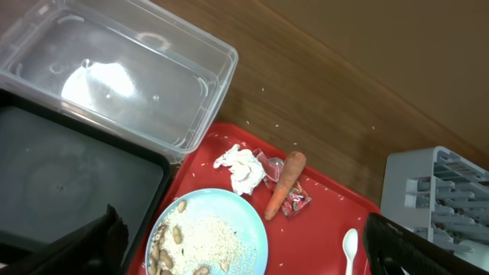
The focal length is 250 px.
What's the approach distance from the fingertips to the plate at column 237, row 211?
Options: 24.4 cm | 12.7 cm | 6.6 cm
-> 24.4 cm
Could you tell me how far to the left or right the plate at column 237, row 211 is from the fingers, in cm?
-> left by 1.3 cm
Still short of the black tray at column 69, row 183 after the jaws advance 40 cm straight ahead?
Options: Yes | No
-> No
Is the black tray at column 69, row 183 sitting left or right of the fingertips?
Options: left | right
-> left
